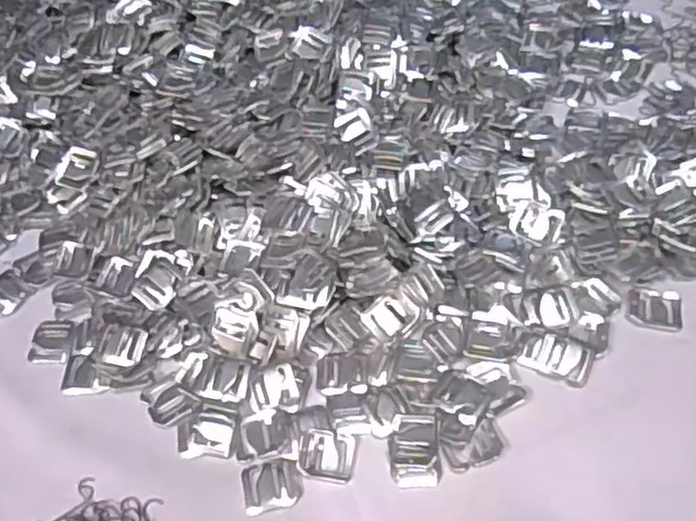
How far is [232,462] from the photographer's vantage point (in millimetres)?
445

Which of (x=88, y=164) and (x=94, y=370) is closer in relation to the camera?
(x=94, y=370)

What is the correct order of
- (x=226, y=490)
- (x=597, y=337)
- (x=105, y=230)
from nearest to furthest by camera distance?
1. (x=226, y=490)
2. (x=597, y=337)
3. (x=105, y=230)

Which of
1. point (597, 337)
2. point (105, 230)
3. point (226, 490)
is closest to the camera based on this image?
point (226, 490)

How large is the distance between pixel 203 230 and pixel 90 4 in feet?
0.928

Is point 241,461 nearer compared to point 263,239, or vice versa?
point 241,461

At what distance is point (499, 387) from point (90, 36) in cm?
46.2

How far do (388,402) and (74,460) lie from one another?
207mm

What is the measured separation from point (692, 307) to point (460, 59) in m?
0.283

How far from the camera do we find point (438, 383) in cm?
46.4

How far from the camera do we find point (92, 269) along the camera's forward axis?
1.729 feet

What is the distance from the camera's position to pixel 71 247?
0.539 m

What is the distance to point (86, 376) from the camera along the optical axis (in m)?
0.483

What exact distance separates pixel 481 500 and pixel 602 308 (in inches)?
6.31

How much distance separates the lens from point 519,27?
0.670m

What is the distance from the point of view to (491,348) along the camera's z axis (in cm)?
47.4

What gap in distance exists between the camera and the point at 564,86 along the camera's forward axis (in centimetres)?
62.5

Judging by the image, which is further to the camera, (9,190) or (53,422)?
(9,190)

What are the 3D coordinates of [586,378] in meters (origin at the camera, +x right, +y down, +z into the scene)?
(0.156, 0.077, 0.467)

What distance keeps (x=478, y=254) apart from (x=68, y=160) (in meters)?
0.333

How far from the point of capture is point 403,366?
0.476 m

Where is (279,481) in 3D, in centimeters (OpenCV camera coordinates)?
(-4.2, 13.7, 43.4)

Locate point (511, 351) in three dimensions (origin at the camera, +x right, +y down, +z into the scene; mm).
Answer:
(108, 60, 474)
